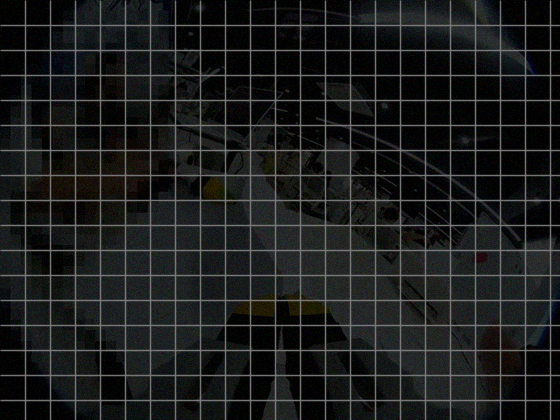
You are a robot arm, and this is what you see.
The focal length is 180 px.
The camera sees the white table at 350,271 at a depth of 0.52 metres.
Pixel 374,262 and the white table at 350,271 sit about 0.35 metres from each other.
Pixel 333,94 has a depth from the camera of 2.91 metres.
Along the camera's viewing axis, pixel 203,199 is 0.26 metres out.
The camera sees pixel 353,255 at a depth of 0.69 metres.
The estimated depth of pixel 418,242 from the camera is 1.56 metres.
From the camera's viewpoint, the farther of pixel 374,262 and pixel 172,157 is pixel 374,262.
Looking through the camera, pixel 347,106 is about 3.08 metres away.
